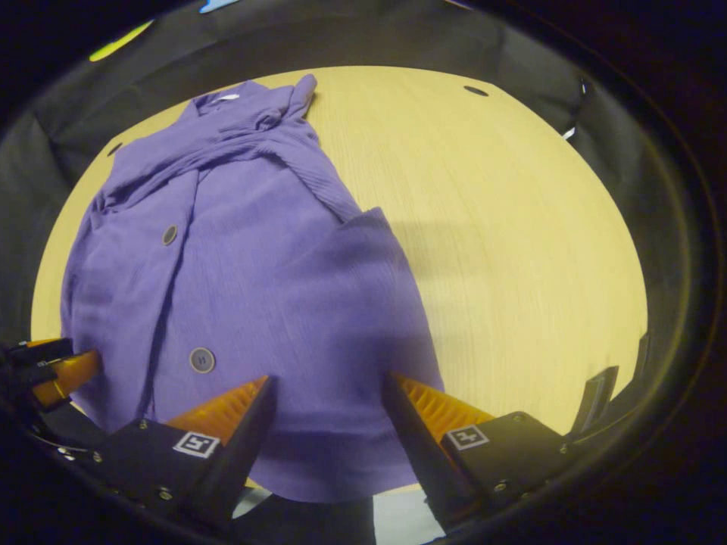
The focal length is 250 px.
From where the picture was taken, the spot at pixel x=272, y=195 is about 18.8 cm away.
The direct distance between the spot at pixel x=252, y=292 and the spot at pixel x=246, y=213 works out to 8.1 cm.
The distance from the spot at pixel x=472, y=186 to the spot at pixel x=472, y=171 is 2.5 cm.
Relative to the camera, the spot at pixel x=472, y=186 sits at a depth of 20.4 cm.
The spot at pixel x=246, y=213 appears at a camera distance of 18.3 cm.
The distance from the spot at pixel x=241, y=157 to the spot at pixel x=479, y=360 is 30.2 cm.
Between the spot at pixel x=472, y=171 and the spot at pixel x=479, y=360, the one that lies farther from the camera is the spot at pixel x=472, y=171.
